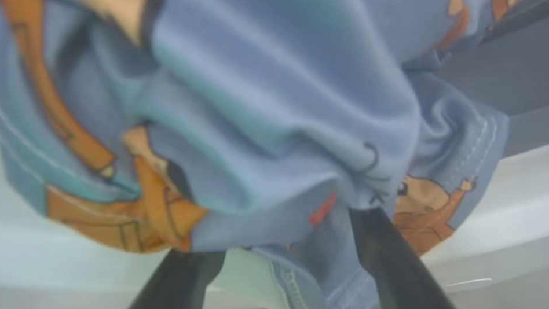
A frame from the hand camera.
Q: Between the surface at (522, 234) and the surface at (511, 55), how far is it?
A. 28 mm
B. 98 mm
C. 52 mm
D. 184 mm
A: B
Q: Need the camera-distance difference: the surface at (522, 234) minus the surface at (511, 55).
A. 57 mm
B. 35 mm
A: B
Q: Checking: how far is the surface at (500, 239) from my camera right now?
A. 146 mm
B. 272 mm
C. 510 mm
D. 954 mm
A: A
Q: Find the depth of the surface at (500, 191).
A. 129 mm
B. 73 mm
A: A
